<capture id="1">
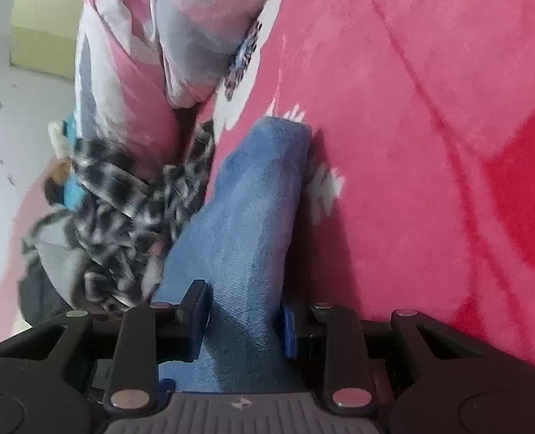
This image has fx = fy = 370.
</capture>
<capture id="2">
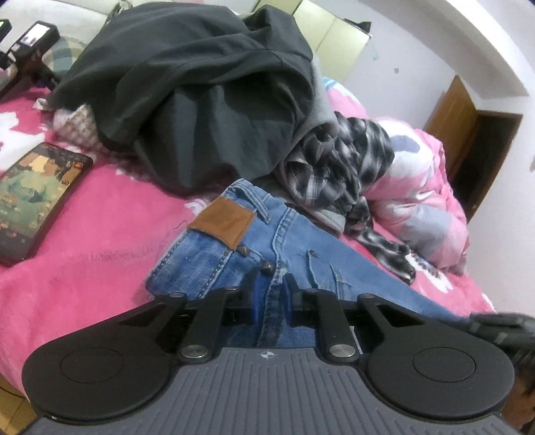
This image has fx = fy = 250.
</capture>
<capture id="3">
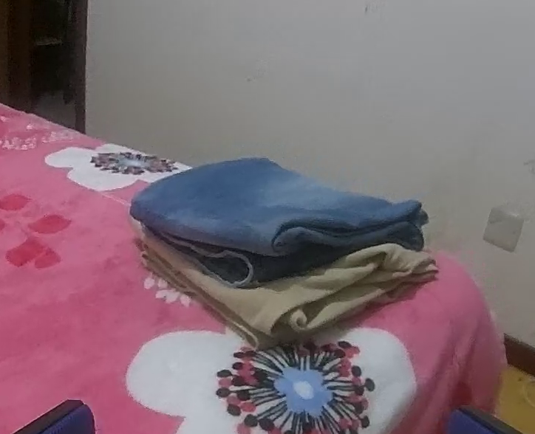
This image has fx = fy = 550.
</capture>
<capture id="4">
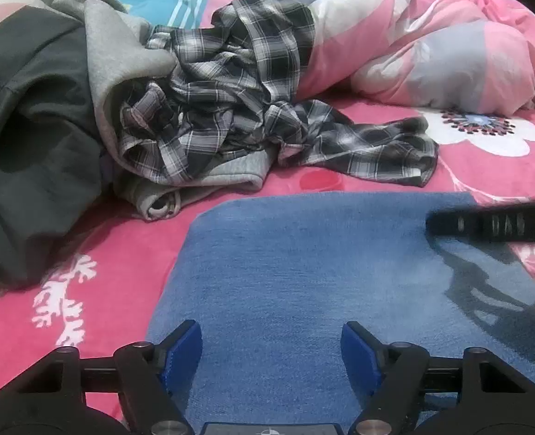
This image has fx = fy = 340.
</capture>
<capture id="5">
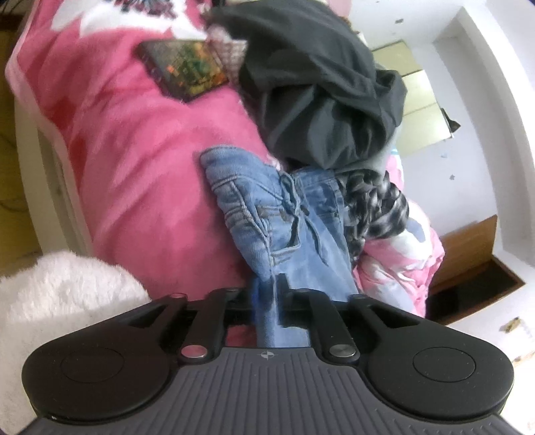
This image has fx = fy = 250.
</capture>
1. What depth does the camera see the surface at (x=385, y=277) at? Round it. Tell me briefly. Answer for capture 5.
Estimated at 72 cm.
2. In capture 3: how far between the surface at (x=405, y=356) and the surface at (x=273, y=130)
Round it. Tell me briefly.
roughly 118 cm
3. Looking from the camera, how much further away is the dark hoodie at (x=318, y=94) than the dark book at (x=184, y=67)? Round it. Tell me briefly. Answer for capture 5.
12 cm.
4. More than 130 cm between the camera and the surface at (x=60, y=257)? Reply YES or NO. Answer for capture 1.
NO
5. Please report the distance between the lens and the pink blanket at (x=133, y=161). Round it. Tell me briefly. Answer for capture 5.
It's 15 cm away.
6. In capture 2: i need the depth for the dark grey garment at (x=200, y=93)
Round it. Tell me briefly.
About 24 cm from the camera.
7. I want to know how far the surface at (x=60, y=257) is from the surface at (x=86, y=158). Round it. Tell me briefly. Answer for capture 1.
Roughly 21 cm in a straight line.
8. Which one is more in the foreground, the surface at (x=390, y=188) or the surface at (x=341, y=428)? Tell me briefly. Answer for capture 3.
Closer: the surface at (x=341, y=428)
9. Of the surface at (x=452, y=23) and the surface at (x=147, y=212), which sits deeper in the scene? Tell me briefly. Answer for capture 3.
The farther one is the surface at (x=452, y=23).
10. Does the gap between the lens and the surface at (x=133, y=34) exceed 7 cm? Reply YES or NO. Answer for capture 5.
YES
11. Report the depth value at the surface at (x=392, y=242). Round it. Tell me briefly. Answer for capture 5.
66 cm or so.
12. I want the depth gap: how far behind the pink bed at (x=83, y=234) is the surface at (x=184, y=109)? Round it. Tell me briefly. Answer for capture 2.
Approximately 8 cm.
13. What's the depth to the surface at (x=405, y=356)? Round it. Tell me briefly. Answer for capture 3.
Estimated at 45 cm.
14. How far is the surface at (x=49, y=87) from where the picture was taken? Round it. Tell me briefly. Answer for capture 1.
Around 213 cm.
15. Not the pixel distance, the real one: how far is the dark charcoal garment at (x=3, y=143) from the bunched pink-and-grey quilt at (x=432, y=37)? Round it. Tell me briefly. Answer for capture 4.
The distance is about 64 cm.
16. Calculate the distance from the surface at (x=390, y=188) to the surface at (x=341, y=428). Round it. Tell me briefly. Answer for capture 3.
Somewhere around 105 cm.
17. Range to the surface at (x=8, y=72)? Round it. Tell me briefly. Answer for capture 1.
It's 203 cm away.
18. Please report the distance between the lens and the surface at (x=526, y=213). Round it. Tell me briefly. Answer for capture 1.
8 cm, roughly.
